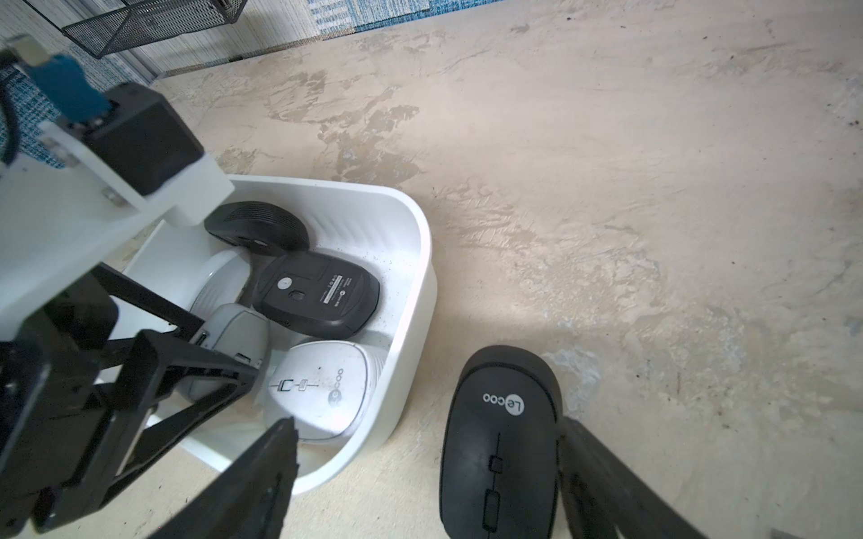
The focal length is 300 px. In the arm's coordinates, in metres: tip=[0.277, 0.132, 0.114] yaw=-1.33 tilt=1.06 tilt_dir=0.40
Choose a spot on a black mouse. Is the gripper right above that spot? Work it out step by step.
Black mouse: at (500, 444)
Where the gripper would land: (465, 454)
Gap right in the picture ≈ 0.017 m
Gap up in the picture ≈ 0.004 m
Picture right, in the arm's axes = (cos(yaw), sin(yaw)) = (cos(-1.33), sin(-1.33)) = (0.238, -0.971)
Picture up, in the arm's axes = (-sin(yaw), cos(yaw)) = (0.971, 0.238)
Move = gap right × picture right + gap up × picture up = 0.017 × (0.238, -0.971) + 0.004 × (0.971, 0.238) = (0.008, -0.016) m
Goal = tip + move = (0.277, 0.132) + (0.008, -0.016) = (0.285, 0.116) m
Distance to move = √(0.008² + (-0.016)²) = 0.018 m
Lined up (within 0.02 m)? 0.018 < 0.02, so yes
